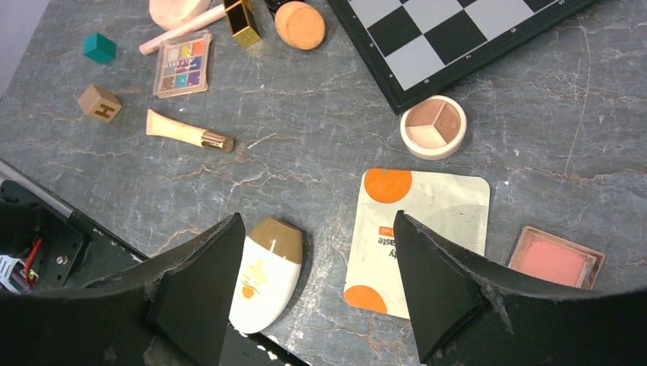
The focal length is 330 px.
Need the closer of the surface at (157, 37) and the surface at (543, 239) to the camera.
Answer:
The surface at (543, 239).
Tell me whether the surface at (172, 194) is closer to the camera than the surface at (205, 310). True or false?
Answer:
False.
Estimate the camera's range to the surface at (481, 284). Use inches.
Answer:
2.8 inches.
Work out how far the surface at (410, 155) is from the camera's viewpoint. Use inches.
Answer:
10.7 inches.
